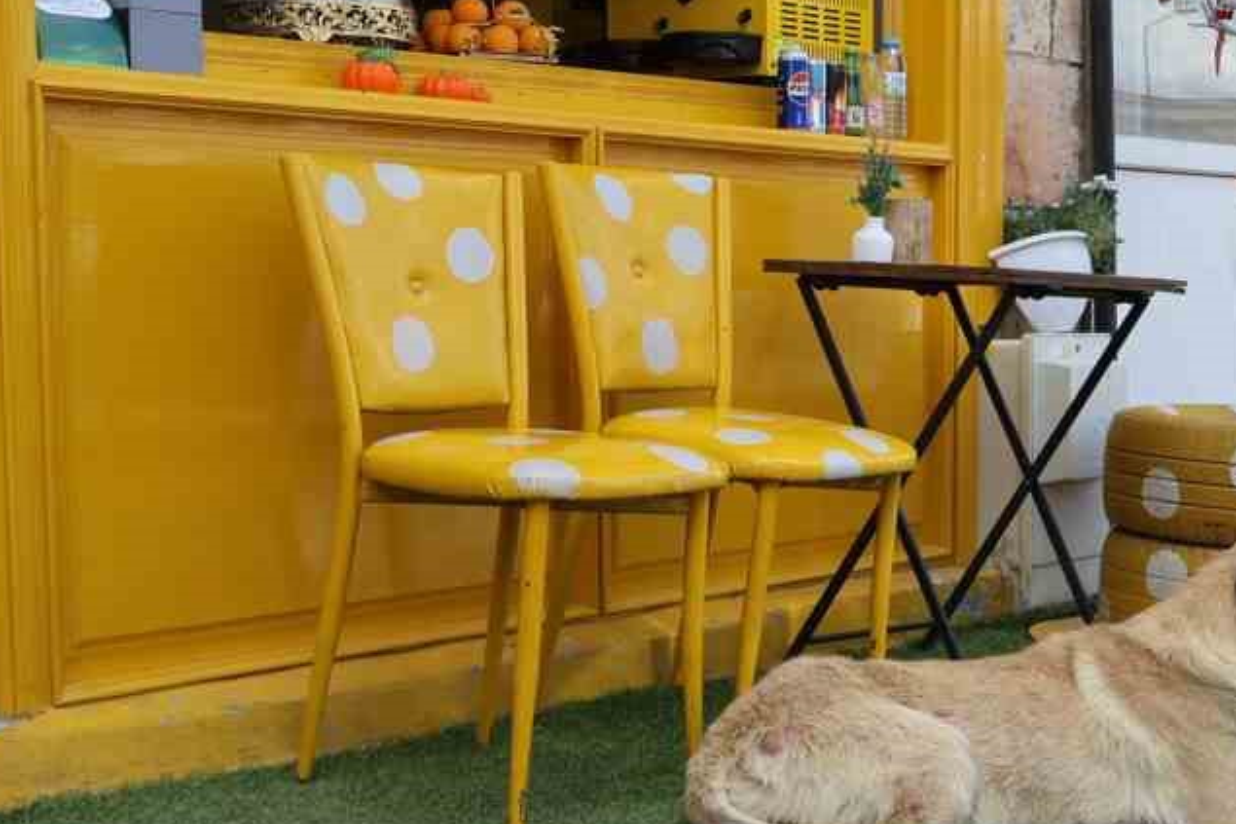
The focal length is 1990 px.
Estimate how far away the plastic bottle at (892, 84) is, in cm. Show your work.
Endpoints: (891, 37), (888, 143)
Real span ~ 29.5 cm
Span in the image = sqrt((891 - 888)**2 + (143 - 37)**2) = 106 px
Depth = focal length * real span / span in the image = 1990 * 29.5 / 106 = 553.8 cm
